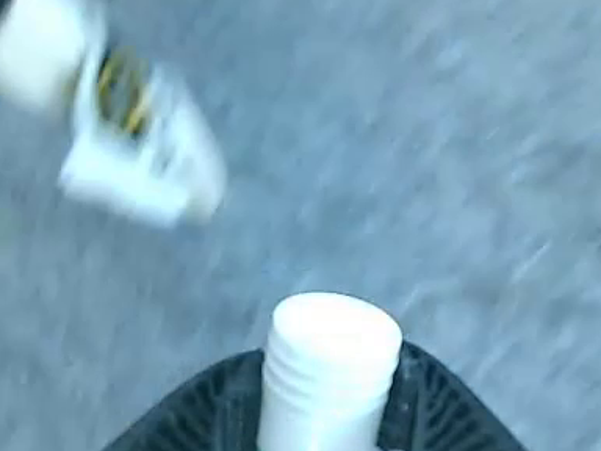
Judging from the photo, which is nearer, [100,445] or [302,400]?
[302,400]

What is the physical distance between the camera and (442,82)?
7.71 inches

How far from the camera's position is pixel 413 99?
0.197 meters

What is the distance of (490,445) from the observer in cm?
10.0

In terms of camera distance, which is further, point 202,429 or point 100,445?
point 100,445

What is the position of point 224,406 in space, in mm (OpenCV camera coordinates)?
(-12, 29, 115)

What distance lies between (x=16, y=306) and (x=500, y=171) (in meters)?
0.147

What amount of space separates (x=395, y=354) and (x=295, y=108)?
0.101m

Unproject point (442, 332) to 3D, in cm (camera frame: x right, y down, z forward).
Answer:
(3.9, 3.0, 19.2)

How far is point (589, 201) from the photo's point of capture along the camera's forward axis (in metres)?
0.186

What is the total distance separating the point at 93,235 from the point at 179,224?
27 mm

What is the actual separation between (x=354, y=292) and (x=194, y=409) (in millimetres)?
92

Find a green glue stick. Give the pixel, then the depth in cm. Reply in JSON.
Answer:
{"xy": [332, 345], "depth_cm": 11.7}

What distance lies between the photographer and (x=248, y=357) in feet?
0.425

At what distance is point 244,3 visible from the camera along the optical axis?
20.8cm

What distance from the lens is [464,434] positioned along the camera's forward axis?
10.4 centimetres

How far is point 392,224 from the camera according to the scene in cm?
19.7
